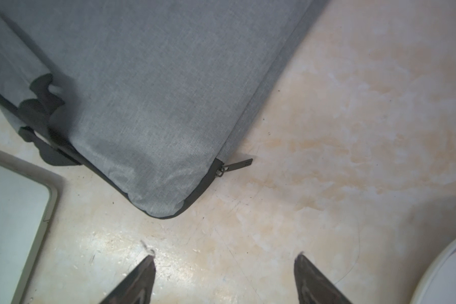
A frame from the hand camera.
[request] Teleop check: in the wrist view, should I jog up or down to line up with the bag at [156, 91], and how far? Roughly is fine.
[reply] up: 7 centimetres
[request] What lateral offset do the fingertips have to make up to be aligned with the bag at [156, 91]? Roughly is fine.
[reply] left: 6 centimetres
[request] How far forward until the jaws are level with the bag at [156, 91]? Roughly is fine.
[reply] 10 centimetres
